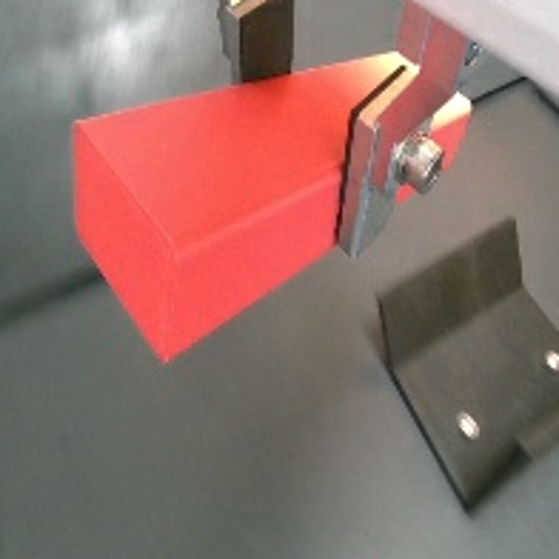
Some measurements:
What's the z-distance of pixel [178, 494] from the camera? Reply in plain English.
The distance between the lens and pixel [178, 494] is 0.262 m.
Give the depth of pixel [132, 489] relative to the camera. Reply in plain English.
The distance from the camera to pixel [132, 489] comes out to 0.262 m.
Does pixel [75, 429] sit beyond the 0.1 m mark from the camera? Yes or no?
Yes
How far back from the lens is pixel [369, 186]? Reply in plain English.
The camera is separated from pixel [369, 186] by 0.117 m.
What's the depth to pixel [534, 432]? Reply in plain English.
The z-distance from the camera to pixel [534, 432] is 0.217 m.
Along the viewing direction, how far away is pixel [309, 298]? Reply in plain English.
Along the camera's viewing axis, pixel [309, 298] is 0.328 m out.
